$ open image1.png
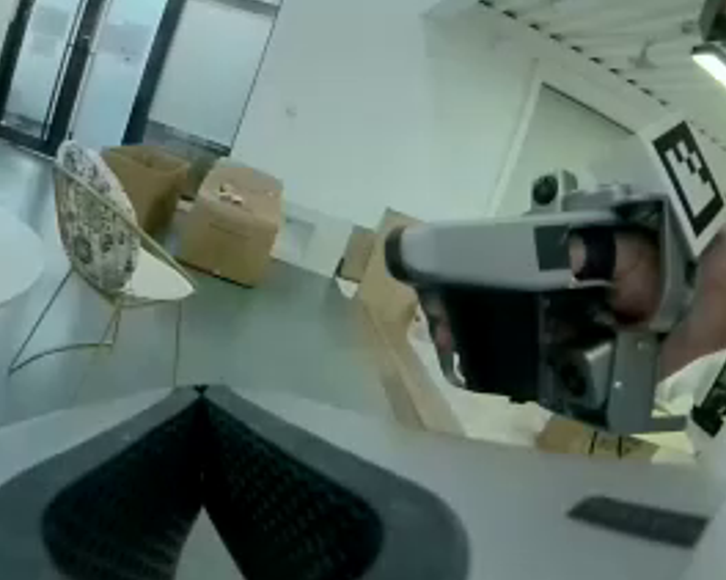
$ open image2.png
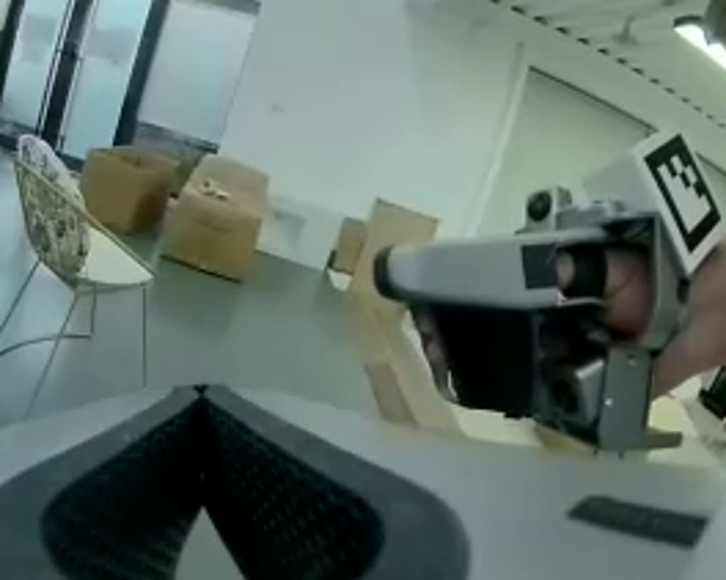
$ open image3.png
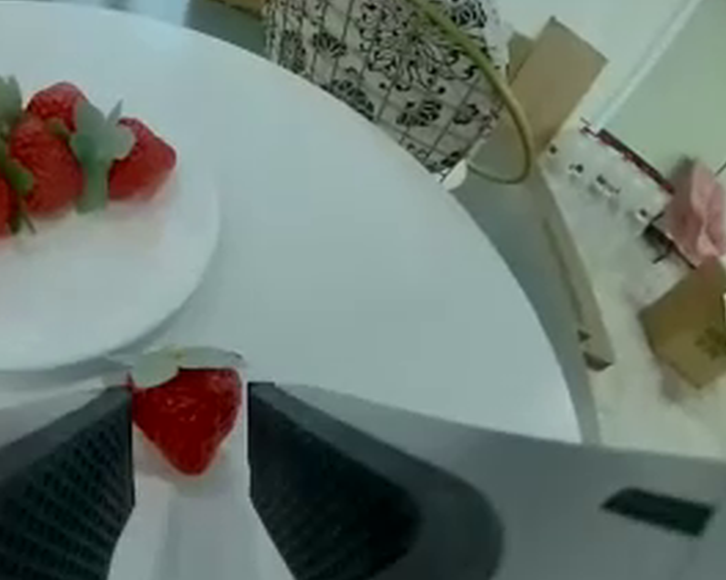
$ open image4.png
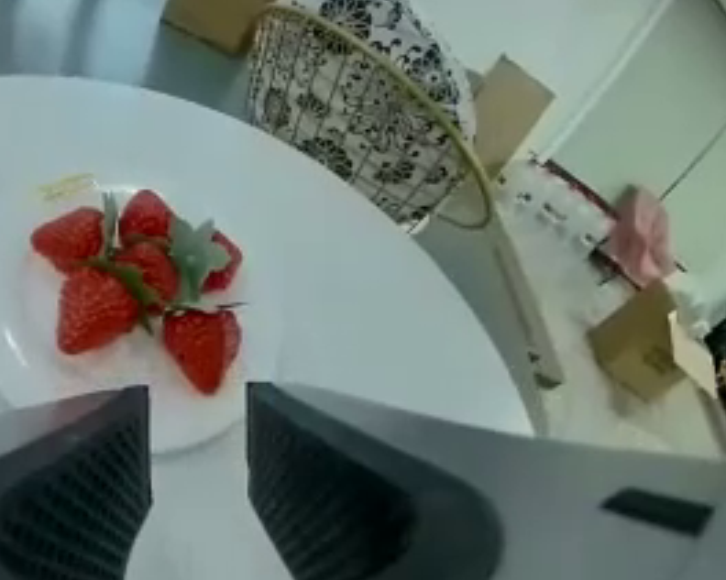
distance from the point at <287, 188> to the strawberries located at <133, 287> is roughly 0.18 m
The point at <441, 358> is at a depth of 0.30 m.
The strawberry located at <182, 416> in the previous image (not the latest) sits 0.10 m from the camera.
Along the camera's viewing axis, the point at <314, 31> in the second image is 3.01 m out.
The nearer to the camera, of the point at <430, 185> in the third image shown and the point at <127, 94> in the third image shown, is the point at <127, 94> in the third image shown.
